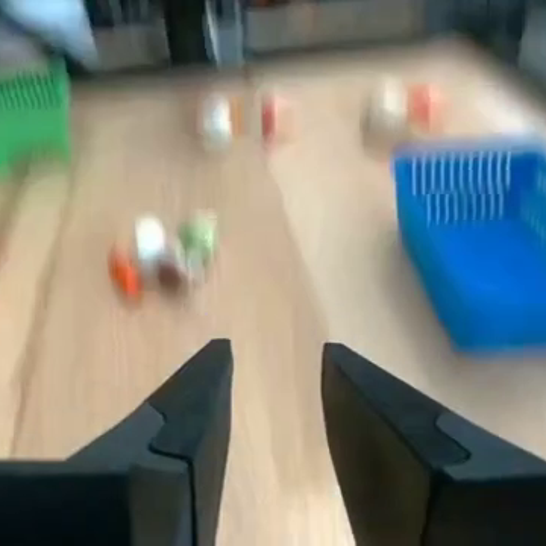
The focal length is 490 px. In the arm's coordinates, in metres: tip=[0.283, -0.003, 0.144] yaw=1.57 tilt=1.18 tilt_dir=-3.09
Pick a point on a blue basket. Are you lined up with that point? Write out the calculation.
Blue basket: pixel (524, 241)
Going straight down, the gripper lands: below the picture
Offset right in the picture ≈ 0.178 m
Offset up in the picture ≈ 0.206 m
Picture right, in the arm's axes = (cos(yaw), sin(yaw)) = (cos(1.57), sin(1.57)) = (0.001, 1.000)
Picture up, in the arm's axes = (-sin(yaw), cos(yaw)) = (-1.000, 0.001)
Move = offset right × picture right + offset up × picture up = 0.178 × (0.001, 1.000) + 0.206 × (-1.000, 0.001) = (-0.206, 0.178) m
Goal = tip + move = (0.283, -0.003) + (-0.206, 0.178) = (0.077, 0.175) m
Distance to move = √((-0.206)² + 0.178²) = 0.272 m
Lined up (within 0.02 m)? 0.272 ≥ 0.02, so no
